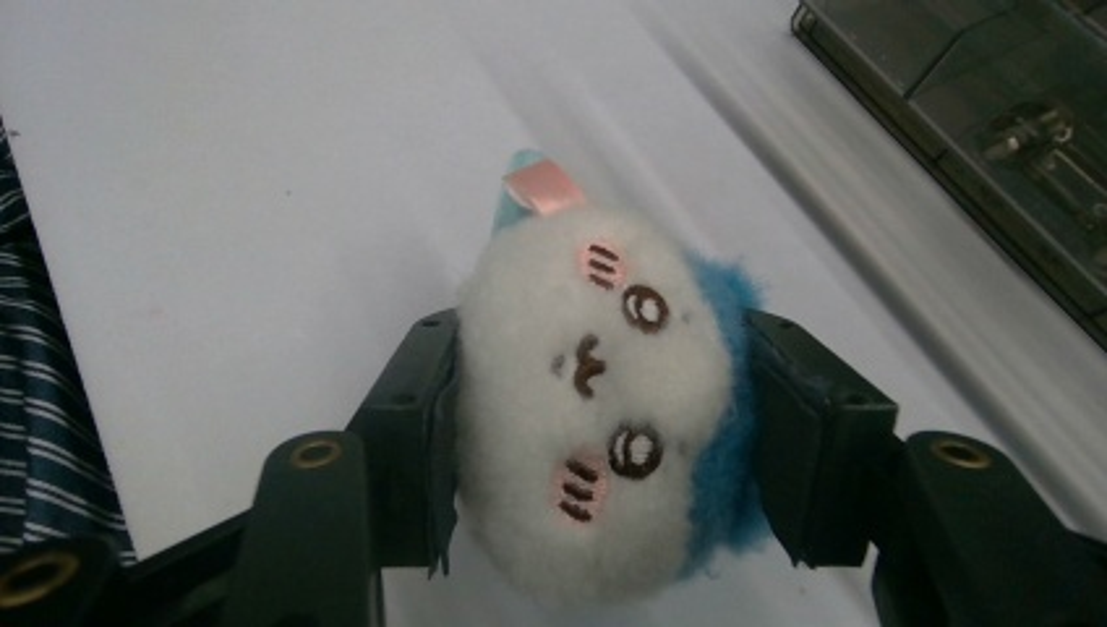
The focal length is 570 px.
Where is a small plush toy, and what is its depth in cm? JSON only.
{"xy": [604, 419], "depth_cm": 6.6}
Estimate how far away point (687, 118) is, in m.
0.204
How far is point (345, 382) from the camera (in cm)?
14.4
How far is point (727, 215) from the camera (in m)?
0.187
